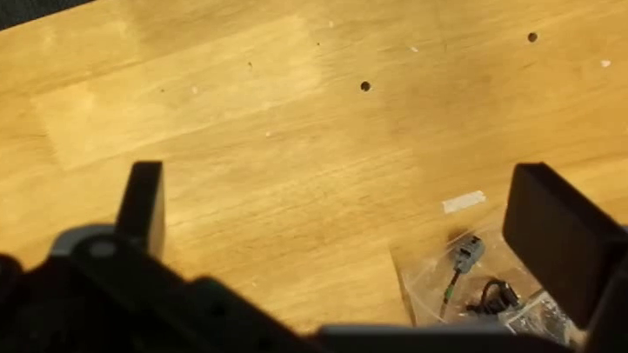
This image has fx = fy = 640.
measured depth of point (252, 109) (centimetres) = 61.1
point (384, 113) observed depth (centimetres) = 62.7
viewer distance to point (328, 4) (centimetres) = 59.1
camera range to point (360, 179) (centimetres) = 64.3
